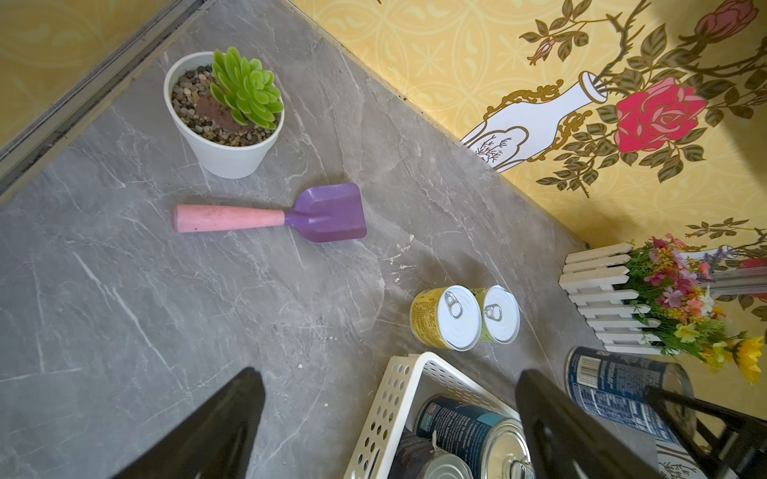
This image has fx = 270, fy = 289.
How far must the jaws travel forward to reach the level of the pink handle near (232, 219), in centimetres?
Something like 18.8 cm.

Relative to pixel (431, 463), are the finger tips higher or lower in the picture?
The finger tips are higher in the picture.

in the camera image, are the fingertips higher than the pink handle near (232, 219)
No.

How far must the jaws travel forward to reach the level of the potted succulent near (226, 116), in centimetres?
Something like 19.5 cm.

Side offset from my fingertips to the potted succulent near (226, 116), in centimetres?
About 14.2 cm left.

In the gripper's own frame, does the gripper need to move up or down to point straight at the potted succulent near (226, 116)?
Move up.

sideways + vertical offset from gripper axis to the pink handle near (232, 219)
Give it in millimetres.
It's 157 mm left and 25 mm down in the gripper's frame.

